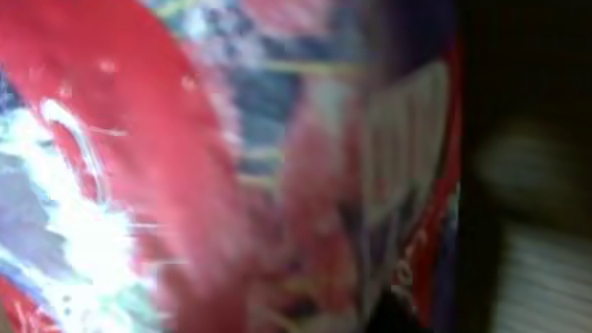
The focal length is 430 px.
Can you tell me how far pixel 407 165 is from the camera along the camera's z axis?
6.2cm

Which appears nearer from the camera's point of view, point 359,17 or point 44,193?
point 359,17

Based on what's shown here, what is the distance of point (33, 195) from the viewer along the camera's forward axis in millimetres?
81

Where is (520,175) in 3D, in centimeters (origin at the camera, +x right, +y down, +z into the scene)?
(4.6, 0.2, 9.1)

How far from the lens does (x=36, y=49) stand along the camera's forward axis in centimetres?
6.3

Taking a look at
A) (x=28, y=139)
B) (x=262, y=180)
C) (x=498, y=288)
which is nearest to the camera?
(x=262, y=180)

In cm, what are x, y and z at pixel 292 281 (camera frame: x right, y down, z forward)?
(-0.1, 1.4, 5.4)

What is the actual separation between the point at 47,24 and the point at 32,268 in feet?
0.17

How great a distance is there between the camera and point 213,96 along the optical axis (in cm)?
5.5

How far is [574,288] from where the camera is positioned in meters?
0.09

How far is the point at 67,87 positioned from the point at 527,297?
0.10 meters

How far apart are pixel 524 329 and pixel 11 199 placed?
11.5 centimetres

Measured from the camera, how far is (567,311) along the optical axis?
95 millimetres

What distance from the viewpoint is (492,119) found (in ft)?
0.29

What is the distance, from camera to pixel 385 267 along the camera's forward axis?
0.06 metres

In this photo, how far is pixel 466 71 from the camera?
89 mm

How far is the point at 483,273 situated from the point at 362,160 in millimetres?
64

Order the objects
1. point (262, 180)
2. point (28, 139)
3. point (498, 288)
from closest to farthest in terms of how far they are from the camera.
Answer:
point (262, 180)
point (28, 139)
point (498, 288)

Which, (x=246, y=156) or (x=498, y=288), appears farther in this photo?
(x=498, y=288)

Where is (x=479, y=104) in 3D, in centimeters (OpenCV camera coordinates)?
(3.8, -1.3, 9.0)

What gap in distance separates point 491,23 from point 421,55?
0.03 meters

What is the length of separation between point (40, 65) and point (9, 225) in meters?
0.04

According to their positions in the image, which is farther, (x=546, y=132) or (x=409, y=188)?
(x=546, y=132)
